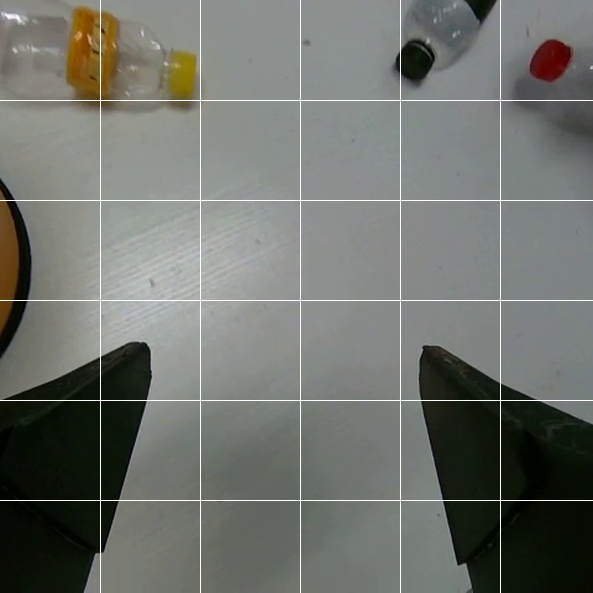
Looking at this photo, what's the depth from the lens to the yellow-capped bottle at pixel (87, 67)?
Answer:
0.342m
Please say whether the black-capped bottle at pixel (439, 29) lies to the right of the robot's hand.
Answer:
yes
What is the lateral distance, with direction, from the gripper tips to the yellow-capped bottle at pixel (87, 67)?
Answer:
left by 0.148m
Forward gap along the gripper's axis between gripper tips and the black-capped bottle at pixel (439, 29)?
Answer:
0.367m
